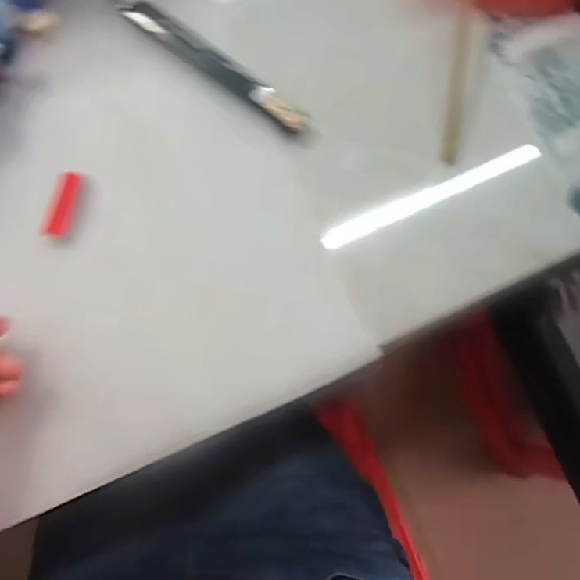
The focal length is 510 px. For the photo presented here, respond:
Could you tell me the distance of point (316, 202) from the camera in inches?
11.94

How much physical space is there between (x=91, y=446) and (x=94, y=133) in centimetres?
17.6

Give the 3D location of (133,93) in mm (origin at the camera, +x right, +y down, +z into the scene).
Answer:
(-91, -116, 315)

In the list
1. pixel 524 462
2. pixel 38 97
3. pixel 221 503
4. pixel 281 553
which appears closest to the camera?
pixel 38 97

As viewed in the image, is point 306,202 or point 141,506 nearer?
point 306,202

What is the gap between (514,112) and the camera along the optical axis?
307 mm

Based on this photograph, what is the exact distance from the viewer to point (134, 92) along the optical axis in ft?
1.035

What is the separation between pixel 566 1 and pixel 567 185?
124 mm

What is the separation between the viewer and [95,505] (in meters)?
0.456

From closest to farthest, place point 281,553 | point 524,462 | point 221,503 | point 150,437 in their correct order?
point 150,437 → point 281,553 → point 221,503 → point 524,462

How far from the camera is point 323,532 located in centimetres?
43.9

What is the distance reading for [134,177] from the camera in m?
0.311

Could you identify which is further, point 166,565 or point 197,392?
point 166,565

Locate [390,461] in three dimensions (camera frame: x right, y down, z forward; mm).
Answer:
(204, 344, 1013)

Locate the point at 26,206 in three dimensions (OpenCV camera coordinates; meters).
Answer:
(-0.144, -0.046, 0.303)

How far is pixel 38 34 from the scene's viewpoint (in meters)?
0.318

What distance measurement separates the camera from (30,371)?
0.961 feet

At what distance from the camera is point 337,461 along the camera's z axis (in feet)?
1.714

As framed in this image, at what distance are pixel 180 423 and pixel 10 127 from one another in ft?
0.633

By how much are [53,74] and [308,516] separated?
0.378m

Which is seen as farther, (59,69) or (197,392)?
(59,69)

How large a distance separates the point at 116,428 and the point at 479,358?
0.768 m

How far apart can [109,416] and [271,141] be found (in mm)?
180
